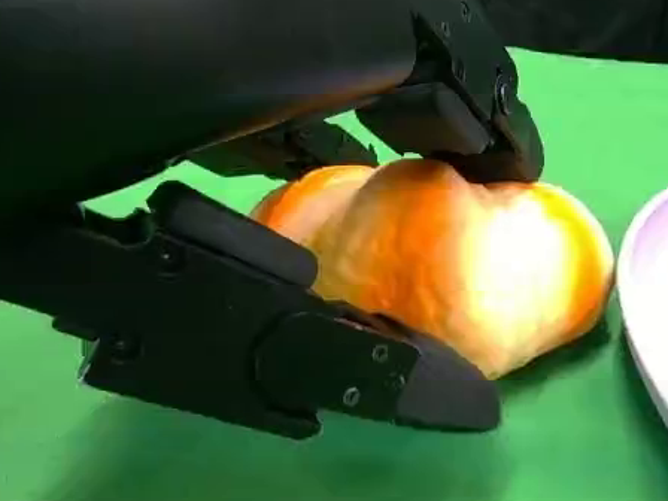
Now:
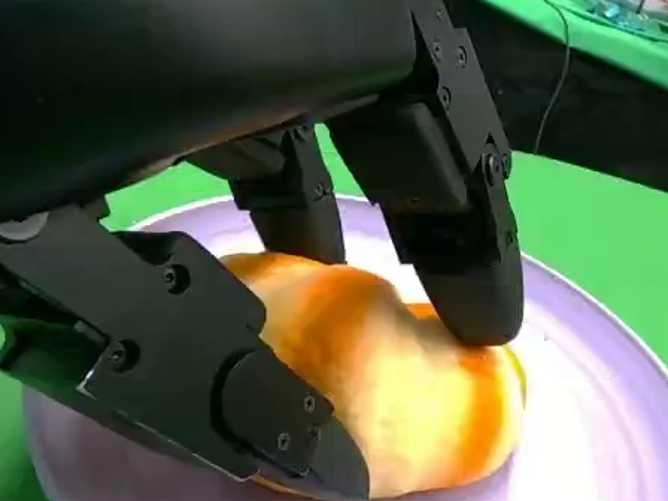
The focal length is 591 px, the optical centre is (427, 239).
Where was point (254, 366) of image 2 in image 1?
on the gripper
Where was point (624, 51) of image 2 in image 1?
out of view
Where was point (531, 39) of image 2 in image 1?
out of view
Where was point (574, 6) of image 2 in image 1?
out of view
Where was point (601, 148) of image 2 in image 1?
out of view
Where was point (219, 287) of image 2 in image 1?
on the gripper
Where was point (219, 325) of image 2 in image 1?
on the gripper
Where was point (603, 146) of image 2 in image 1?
out of view
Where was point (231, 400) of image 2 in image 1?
on the gripper
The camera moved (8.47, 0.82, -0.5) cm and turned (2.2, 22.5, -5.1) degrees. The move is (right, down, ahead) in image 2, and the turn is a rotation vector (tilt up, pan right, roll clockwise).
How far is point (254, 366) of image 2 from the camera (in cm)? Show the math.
Match in image 1: it moves with the camera, so can't triangulate
Depth by eye ≈ 9.4 cm
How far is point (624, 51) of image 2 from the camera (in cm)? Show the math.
Match in image 1: out of view, so can't triangulate
Depth by eye ≈ 75.6 cm
